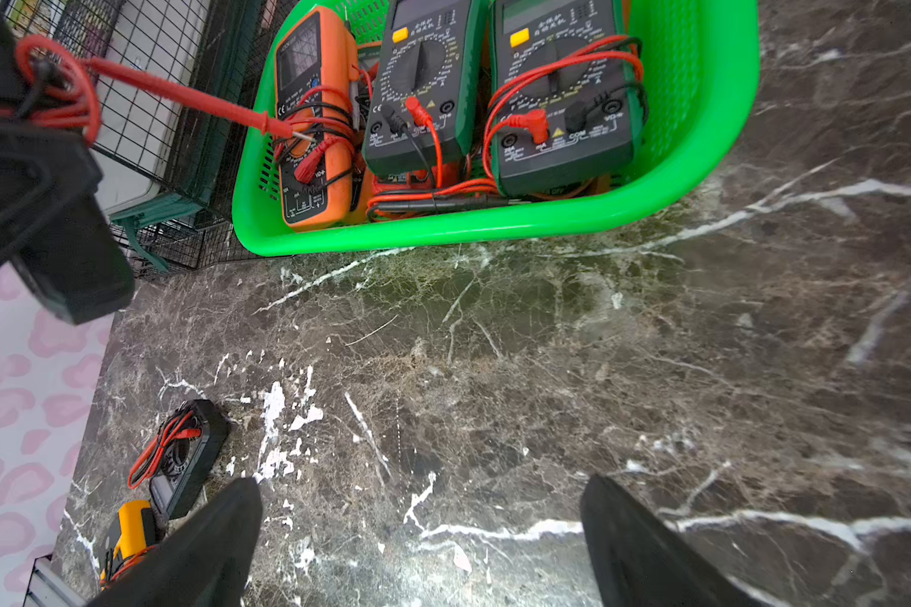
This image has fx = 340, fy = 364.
Query: Would the green basket seen at x=699, y=33 appear on the left or right if this photo were shown unmirrored?
Result: right
Query: Which way does the orange multimeter seen at x=316, y=61 travel if it's shoved inward, toward the photo's middle, left or right?
Result: right
